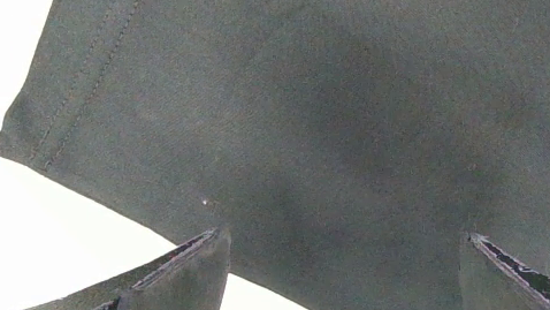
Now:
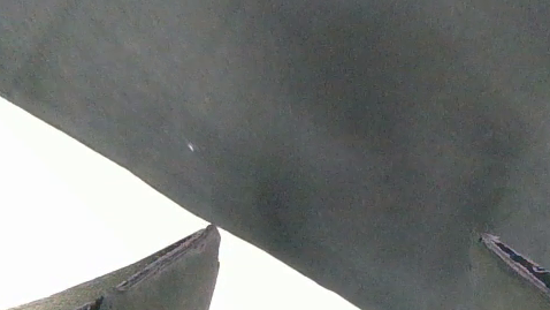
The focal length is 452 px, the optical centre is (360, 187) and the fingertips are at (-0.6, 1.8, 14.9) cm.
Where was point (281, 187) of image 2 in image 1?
[288, 231]
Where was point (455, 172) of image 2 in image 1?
[446, 202]
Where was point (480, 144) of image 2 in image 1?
[465, 176]
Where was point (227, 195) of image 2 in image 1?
[238, 243]
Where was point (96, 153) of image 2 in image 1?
[119, 215]
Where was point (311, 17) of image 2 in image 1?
[304, 79]
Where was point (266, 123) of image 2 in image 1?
[271, 176]
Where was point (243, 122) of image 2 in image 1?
[250, 176]
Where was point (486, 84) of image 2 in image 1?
[461, 123]
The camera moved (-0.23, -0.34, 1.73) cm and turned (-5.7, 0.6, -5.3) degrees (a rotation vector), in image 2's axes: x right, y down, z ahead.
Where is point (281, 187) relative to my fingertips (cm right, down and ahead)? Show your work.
Same point in image 1: (288, 231)
Lens distortion: small
With the camera's turn undone = (288, 231) rotated by (5.7, -0.6, 5.3) degrees = (282, 179)
Disparity in y = 179 - 187 = -8 px, too small to triangulate
Estimated depth ≈ 17.9 cm
Right of the camera = (x - centre x) · depth / focal length = (281 - 360) · 17.9 / 452 = -3.1 cm
Down from the camera = (y - centre y) · depth / focal length = (187 - 187) · 17.9 / 452 = 0.0 cm
Offset = (right, down, depth) - fingertips = (-3.1, 0.0, 17.9) - (-0.6, 1.8, 14.9) = (-2.5, -1.8, 3.0) cm
Between the fingers? no
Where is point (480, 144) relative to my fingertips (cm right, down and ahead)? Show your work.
Same point in image 1: (465, 176)
Lens distortion: small
With the camera's turn undone = (465, 176) rotated by (5.7, -0.6, 5.3) degrees = (463, 141)
Disparity in x = 463 - 480 = -17 px
Pixels from centre = 463 - 360 = 103 px
Depth = (focal length · move right - pixels from centre · move ahead) / disparity = (452 · (-0.23) - 103 · 1.73) / (-17) = (-103.96 - 178.19) / (-17) = -282.15 / (-17) = 16.6 cm
Right of the camera = (x - centre x) · depth / focal length = (480 - 360) · 16.6 / 452 = 4.4 cm
Down from the camera = (y - centre y) · depth / focal length = (144 - 187) · 16.6 / 452 = -1.6 cm
Offset = (right, down, depth) - fingertips = (4.4, -1.6, 16.6) - (-0.6, 1.8, 14.9) = (5.0, -3.4, 1.7) cm
Between the fingers? no
